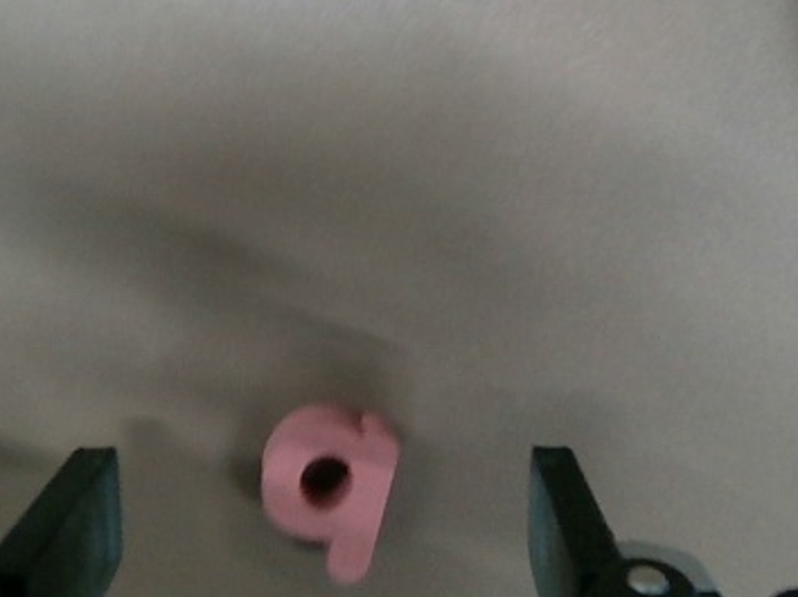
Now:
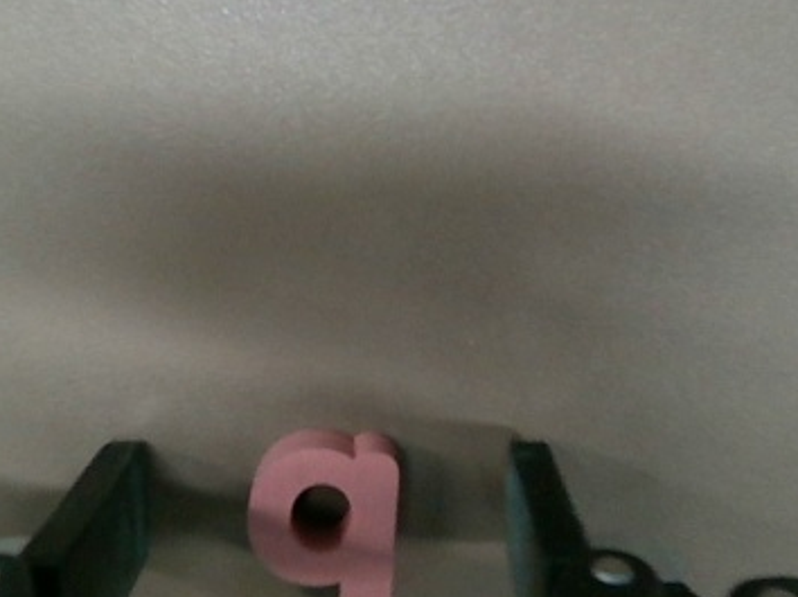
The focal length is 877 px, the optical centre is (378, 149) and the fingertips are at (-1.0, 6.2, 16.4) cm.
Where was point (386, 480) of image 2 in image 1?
[387, 457]
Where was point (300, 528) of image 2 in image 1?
[306, 490]
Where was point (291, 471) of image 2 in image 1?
[303, 443]
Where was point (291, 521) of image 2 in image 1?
[300, 484]
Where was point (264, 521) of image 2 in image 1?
[276, 481]
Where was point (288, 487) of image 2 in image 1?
[300, 456]
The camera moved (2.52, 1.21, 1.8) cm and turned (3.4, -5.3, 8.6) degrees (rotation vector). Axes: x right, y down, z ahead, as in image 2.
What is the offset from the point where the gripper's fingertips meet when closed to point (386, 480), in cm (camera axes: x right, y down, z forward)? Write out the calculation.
In image 1: (387, 457)
Lens distortion: small
With the camera's turn undone = (387, 457) rotated by (-3.4, 5.3, -8.6) degrees = (521, 508)
Parallax in x = 521 - 386 = 135 px
Pixels from centre = 521 - 378 = 143 px
Depth = (focal length × move right - pixels from centre × move ahead) / parallax = (877 × 2.52 - 143 × 1.8) / 135 = (2210.04 - 257.4) / 135 = 1952.64 / 135 = 14.5 cm
Right of the camera = (x - centre x) × depth / focal length = (386 - 378) × 14.5 / 877 = 0.1 cm
Down from the camera = (y - centre y) × depth / focal length = (480 - 149) × 14.5 / 877 = 5.5 cm
Offset = (right, down, depth) - fingertips = (0.1, 5.5, 14.5) - (-1.0, 6.2, 16.4) = (1.1, -0.7, -1.9) cm
Would the fingertips close on that exact spot? yes
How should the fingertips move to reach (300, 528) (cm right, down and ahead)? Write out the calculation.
In image 1: (306, 490)
Lens distortion: small
With the camera's turn undone = (306, 490) rotated by (-3.4, 5.3, -8.6) degrees = (443, 552)
Parallax in x = 443 - 300 = 143 px
Pixels from centre = 443 - 378 = 65 px
Depth = (focal length × move right - pixels from centre × move ahead) / parallax = (877 × 2.52 - 65 × 1.8) / 143 = (2210.04 - 117) / 143 = 2093.04 / 143 = 14.6 cm
Right of the camera = (x - centre x) × depth / focal length = (300 - 378) × 14.6 / 877 = -1.3 cm
Down from the camera = (y - centre y) × depth / focal length = (528 - 149) × 14.6 / 877 = 6.3 cm
Offset = (right, down, depth) - fingertips = (-1.3, 6.3, 14.6) - (-1.0, 6.2, 16.4) = (-0.3, 0.1, -1.8) cm
Would the fingertips close on that exact spot? yes
